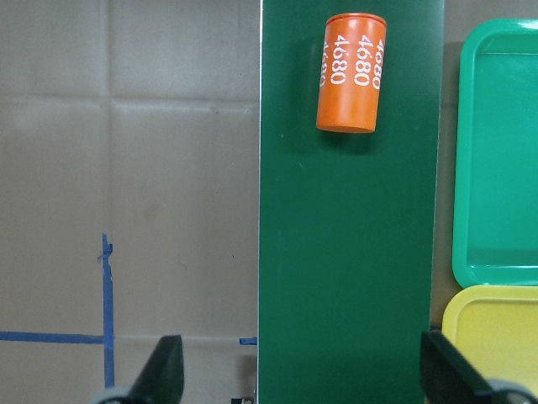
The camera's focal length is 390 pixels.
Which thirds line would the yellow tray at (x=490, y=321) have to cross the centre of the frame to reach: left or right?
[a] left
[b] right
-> a
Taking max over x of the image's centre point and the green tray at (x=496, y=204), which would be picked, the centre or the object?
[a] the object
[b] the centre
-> a
